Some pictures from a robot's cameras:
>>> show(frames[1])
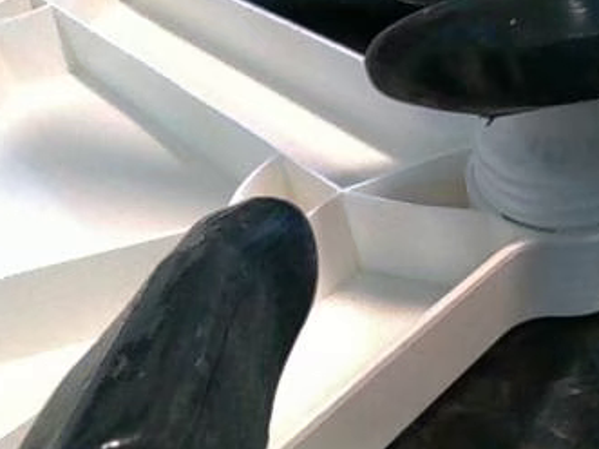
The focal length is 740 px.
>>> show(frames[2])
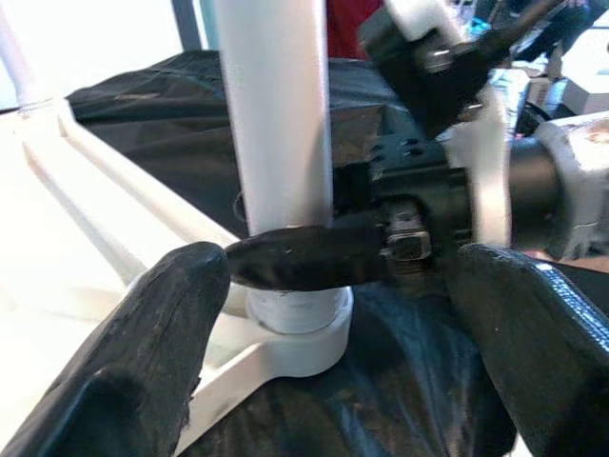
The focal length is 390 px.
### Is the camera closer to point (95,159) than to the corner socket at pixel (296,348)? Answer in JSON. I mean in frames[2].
{"answer": false}

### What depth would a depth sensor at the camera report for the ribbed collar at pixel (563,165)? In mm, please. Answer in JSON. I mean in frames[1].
{"answer_mm": 172}

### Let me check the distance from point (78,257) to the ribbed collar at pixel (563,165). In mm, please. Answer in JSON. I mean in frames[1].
{"answer_mm": 129}

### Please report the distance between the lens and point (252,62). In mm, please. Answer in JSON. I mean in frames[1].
{"answer_mm": 298}

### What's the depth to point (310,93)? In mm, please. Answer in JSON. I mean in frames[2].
{"answer_mm": 138}

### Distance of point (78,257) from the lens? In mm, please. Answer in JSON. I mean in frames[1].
{"answer_mm": 206}

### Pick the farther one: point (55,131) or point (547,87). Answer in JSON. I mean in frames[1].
{"answer": "point (55,131)"}

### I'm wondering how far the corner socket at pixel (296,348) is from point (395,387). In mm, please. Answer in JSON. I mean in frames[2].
{"answer_mm": 54}

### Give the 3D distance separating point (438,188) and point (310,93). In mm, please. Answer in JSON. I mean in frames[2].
{"answer_mm": 58}

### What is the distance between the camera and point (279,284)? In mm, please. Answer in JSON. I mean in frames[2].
{"answer_mm": 162}

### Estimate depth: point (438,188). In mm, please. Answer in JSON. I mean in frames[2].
{"answer_mm": 141}

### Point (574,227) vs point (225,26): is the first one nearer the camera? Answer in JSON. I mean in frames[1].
{"answer": true}

